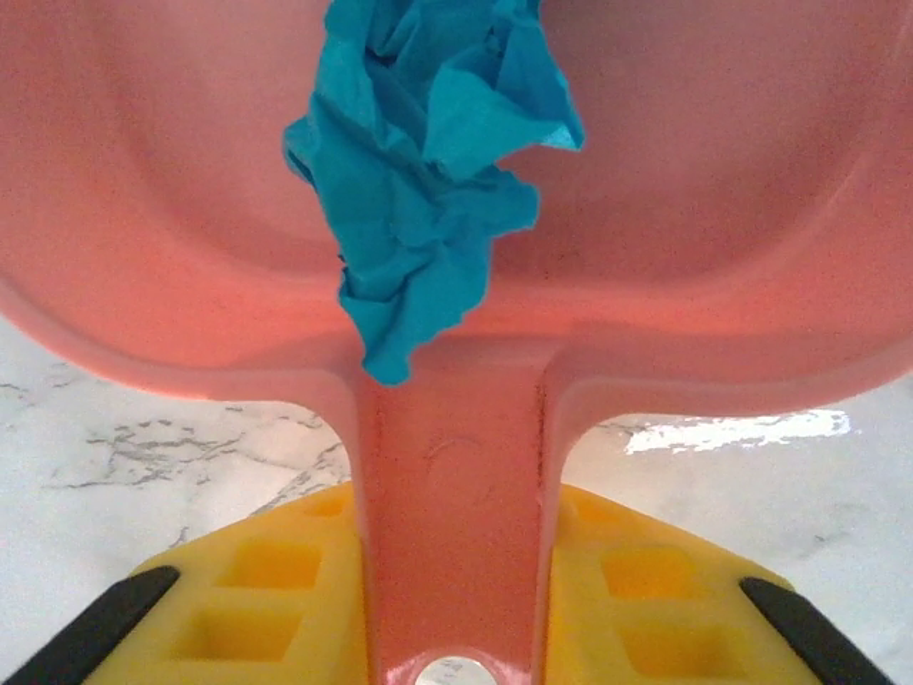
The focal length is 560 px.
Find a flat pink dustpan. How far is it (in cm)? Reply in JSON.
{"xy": [685, 214], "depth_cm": 9.0}
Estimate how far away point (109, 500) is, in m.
0.117
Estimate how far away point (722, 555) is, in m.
0.067
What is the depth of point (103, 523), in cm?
11.9
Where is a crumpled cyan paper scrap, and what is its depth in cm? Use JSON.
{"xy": [421, 186], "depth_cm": 6.5}
